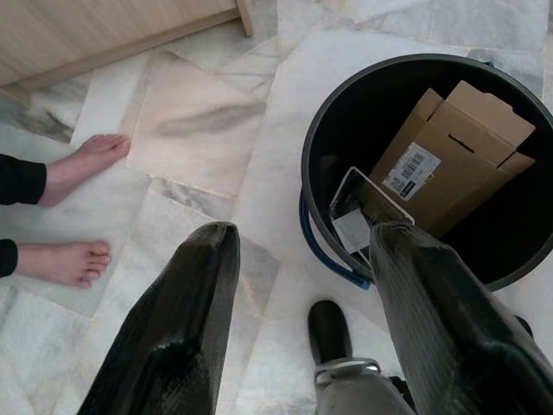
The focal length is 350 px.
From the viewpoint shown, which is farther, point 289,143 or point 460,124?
point 289,143

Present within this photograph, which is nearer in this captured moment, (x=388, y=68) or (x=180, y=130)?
(x=388, y=68)

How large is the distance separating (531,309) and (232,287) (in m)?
0.702

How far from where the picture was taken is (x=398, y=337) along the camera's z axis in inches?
3.35

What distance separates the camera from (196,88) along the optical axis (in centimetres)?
80.5

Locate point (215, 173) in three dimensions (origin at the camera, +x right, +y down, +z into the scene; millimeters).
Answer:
(-130, -68, 746)

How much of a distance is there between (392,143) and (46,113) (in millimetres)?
812

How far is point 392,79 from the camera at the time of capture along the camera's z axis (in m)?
0.472

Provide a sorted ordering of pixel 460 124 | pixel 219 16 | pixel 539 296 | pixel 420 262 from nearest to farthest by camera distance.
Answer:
pixel 420 262
pixel 460 124
pixel 539 296
pixel 219 16

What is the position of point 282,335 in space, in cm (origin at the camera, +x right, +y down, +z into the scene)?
(1.2, 24.0, 64.6)

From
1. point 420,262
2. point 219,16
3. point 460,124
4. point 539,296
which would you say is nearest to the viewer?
point 420,262

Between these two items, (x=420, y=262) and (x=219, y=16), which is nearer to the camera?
(x=420, y=262)

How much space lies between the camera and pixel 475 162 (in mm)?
465

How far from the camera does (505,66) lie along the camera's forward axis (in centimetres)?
72.7

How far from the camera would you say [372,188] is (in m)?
0.614

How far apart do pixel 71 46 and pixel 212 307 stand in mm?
835

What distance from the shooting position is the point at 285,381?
2.055 ft

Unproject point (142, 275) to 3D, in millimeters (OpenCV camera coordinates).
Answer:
(-273, 142, 712)

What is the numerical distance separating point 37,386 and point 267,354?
0.460 meters

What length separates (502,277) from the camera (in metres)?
0.359

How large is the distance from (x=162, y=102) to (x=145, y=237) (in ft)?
1.028

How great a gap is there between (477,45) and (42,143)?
3.307ft

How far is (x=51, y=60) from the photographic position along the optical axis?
2.415ft
